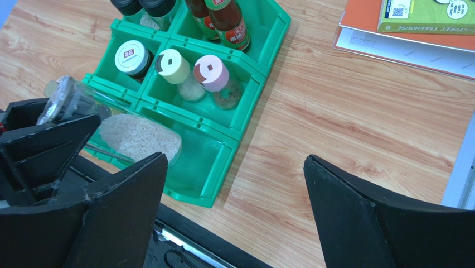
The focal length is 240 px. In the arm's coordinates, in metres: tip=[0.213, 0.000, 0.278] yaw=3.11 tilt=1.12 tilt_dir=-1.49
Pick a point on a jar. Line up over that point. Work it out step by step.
Jar: at (221, 85)
Where the gripper would land: (270, 177)
Gap right in the image ~ -0.063 m
Gap up in the image ~ 0.137 m
Image right, in the arm's axes = (cos(yaw), sin(yaw)) = (cos(3.11), sin(3.11)) = (-1.000, 0.032)
Image up, in the arm's axes = (-sin(yaw), cos(yaw)) = (-0.032, -1.000)
Move = gap right * image right + gap up * image up = -0.063 * (-1.000, 0.032) + 0.137 * (-0.032, -1.000) = (0.059, -0.139) m
New position = tip + move = (0.213, 0.000) + (0.059, -0.139) = (0.272, -0.139) m
Length of the move = sqrt(0.059**2 + (-0.139)**2) = 0.151 m
Already lined up (within 0.02 m)? 0.151 >= 0.02, so no
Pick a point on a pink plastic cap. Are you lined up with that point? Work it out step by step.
Pink plastic cap: at (212, 72)
Where the gripper would land: (270, 177)
Gap right in the image ~ -0.072 m
Gap up in the image ~ 0.149 m
Image right, in the arm's axes = (cos(yaw), sin(yaw)) = (cos(3.11), sin(3.11)) = (-1.000, 0.032)
Image up, in the arm's axes = (-sin(yaw), cos(yaw)) = (-0.032, -1.000)
Move = gap right * image right + gap up * image up = -0.072 * (-1.000, 0.032) + 0.149 * (-0.032, -1.000) = (0.067, -0.151) m
New position = tip + move = (0.213, 0.000) + (0.067, -0.151) = (0.280, -0.151) m
Length of the move = sqrt(0.067**2 + (-0.151)**2) = 0.165 m
Lined up (within 0.02 m)? 0.165 >= 0.02, so no
